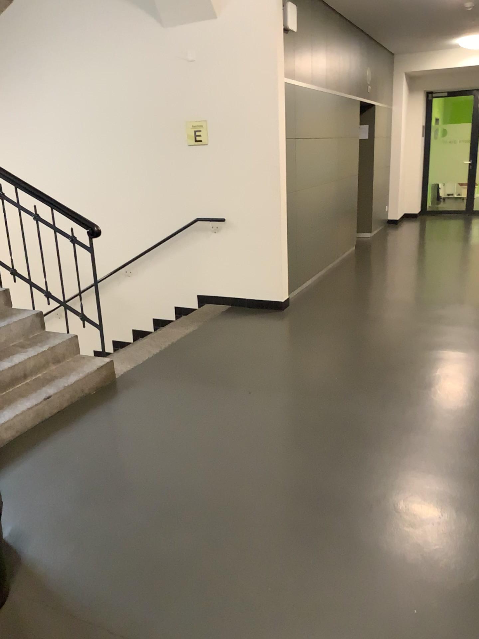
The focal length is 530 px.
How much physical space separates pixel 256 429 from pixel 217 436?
233mm

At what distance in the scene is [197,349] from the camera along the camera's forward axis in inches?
169

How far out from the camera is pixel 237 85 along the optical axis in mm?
4824

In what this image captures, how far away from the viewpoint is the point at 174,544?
2.13 metres

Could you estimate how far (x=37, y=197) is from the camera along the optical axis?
3.59 meters

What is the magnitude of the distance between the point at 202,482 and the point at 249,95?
3566 mm

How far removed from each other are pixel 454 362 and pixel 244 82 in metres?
3.01

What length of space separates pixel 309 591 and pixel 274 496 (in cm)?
56

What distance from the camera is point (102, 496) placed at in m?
2.44

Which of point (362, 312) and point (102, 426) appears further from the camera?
point (362, 312)

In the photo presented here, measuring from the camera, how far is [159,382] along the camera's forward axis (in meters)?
3.69

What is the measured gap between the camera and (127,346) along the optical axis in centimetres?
441

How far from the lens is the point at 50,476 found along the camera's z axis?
2611 mm

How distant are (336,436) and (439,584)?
1.05 m

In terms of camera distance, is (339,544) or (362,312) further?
(362,312)

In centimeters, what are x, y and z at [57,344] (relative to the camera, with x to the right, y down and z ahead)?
(-129, 23, 377)

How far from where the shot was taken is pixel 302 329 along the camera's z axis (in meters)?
4.63

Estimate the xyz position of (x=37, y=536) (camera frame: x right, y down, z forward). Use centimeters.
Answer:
(-84, 93, 221)

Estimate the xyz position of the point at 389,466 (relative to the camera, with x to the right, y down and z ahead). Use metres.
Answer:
(0.73, 0.75, 2.58)

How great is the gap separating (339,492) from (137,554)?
0.92m

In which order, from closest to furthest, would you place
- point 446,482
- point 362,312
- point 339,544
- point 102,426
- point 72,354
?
1. point 339,544
2. point 446,482
3. point 102,426
4. point 72,354
5. point 362,312

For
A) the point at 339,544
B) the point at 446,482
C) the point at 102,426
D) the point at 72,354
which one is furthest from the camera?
the point at 72,354
